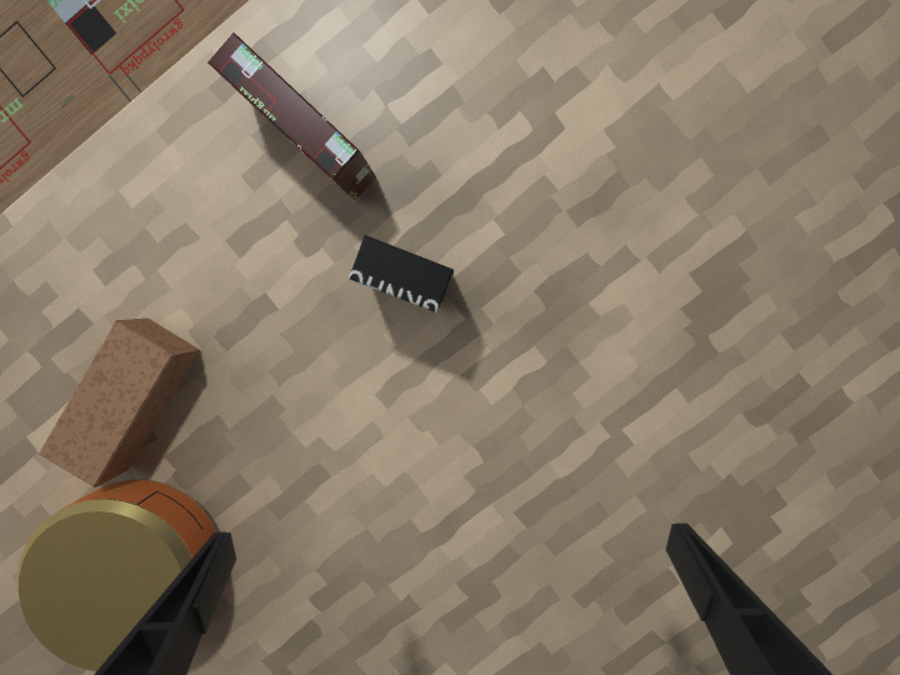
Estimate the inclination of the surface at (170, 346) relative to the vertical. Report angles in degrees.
1°

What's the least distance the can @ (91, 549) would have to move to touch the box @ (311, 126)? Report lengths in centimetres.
17 centimeters

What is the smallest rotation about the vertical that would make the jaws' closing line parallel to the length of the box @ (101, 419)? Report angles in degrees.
58°

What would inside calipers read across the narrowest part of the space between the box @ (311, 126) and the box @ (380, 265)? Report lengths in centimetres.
3 centimeters

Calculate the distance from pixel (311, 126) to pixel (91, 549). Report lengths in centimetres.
21 centimeters

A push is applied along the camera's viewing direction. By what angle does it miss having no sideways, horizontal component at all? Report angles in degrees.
4°

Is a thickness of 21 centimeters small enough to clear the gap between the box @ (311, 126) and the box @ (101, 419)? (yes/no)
no

